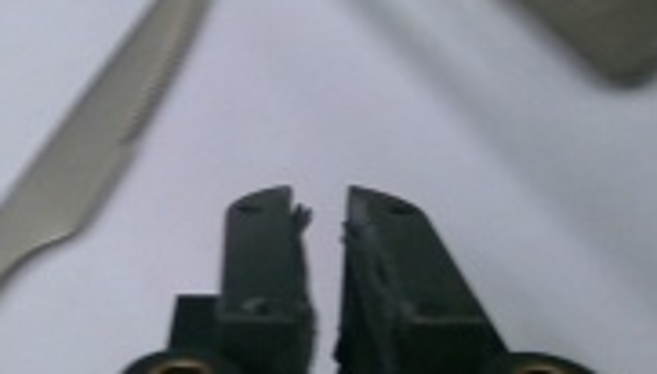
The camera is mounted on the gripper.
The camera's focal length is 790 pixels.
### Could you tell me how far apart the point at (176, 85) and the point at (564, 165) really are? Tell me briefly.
Around 95 mm, point to point.

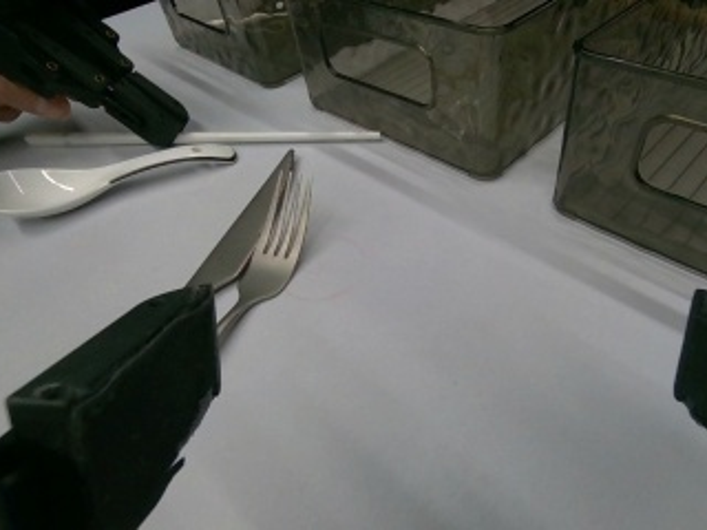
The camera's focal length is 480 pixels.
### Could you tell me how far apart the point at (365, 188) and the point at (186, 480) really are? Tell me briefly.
Around 156 mm, point to point.

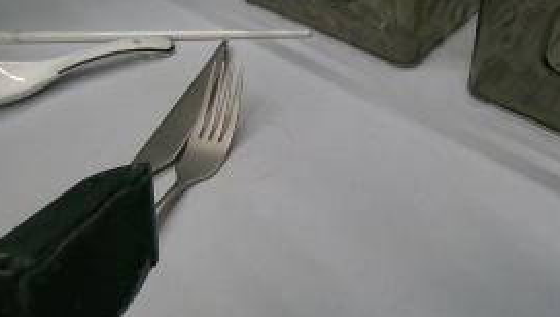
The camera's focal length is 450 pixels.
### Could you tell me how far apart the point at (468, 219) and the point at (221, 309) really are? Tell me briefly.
Around 100 mm, point to point.

